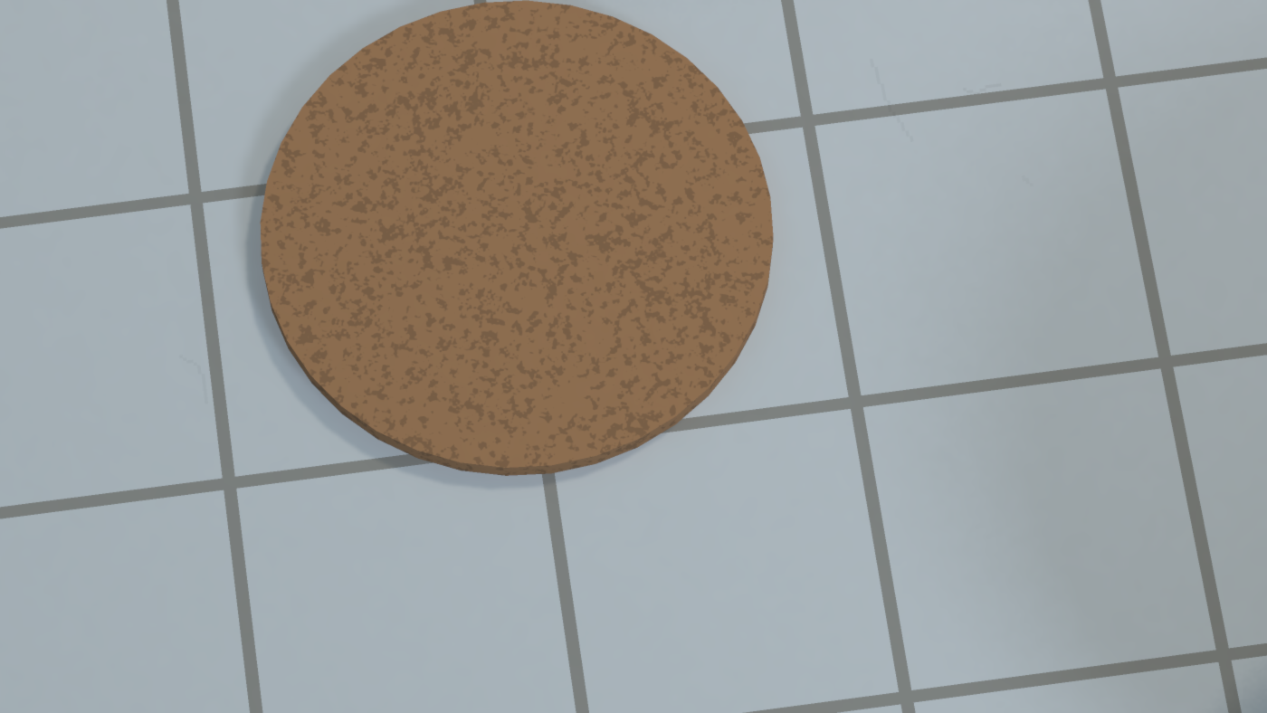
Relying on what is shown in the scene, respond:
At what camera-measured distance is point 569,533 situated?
92.6 cm

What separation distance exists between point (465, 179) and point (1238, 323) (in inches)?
5.77

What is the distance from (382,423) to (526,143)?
6.2 centimetres

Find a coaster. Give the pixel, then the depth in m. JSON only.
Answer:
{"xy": [517, 238], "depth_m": 0.945}

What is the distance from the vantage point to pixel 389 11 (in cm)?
96.8

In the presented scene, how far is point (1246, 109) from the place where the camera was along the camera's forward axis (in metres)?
0.960

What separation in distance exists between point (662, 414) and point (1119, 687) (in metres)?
0.097

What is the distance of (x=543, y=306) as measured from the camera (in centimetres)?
94.0

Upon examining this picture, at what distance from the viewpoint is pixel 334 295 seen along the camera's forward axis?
0.941 m

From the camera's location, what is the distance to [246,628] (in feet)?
3.015

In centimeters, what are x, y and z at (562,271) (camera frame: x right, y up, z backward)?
(-1.3, 1.6, -94.2)

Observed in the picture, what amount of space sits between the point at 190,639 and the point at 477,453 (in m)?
0.062

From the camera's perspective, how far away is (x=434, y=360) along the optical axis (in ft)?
3.069

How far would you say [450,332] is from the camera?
938 mm

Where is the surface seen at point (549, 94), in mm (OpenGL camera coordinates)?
(-16, 49, -957)
